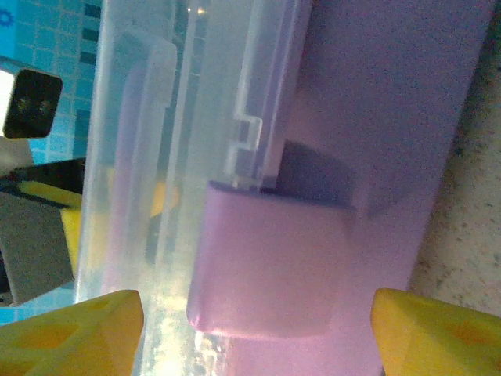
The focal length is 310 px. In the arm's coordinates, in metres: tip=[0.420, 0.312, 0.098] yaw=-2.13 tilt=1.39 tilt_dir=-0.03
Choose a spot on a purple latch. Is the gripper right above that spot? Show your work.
Purple latch: pixel (269, 263)
Spot straight below the gripper: (256, 305)
Offset right in the picture ≈ 0.008 m
Offset up in the picture ≈ 0.011 m
Picture right, in the arm's axes = (cos(yaw), sin(yaw)) = (cos(-2.13), sin(-2.13)) = (-0.531, -0.848)
Picture up, in the arm's axes = (-sin(yaw), cos(yaw)) = (0.848, -0.531)
Move = offset right × picture right + offset up × picture up = 0.008 × (-0.531, -0.848) + 0.011 × (0.848, -0.531) = (0.005, -0.013) m
New position = tip + move = (0.420, 0.312) + (0.005, -0.013) = (0.425, 0.299) m
Length of the move = √(0.005² + (-0.013)²) = 0.014 m
Lined up (within 0.02 m)? 0.014 < 0.02, so yes
